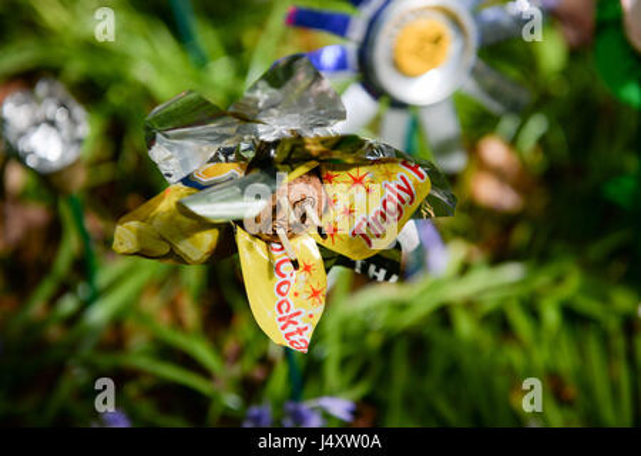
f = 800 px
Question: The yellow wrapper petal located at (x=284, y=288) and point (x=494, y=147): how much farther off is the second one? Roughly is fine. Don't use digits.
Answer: ten inches

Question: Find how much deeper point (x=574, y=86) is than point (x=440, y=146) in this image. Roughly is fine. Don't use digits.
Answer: five inches

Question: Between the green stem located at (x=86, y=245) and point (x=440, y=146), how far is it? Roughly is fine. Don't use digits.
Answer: nine inches

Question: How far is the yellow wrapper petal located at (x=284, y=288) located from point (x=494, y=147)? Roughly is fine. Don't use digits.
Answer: thirteen inches

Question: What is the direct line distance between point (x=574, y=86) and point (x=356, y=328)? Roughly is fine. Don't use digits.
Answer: eleven inches

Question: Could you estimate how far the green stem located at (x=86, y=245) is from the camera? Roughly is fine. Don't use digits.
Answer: nineteen inches

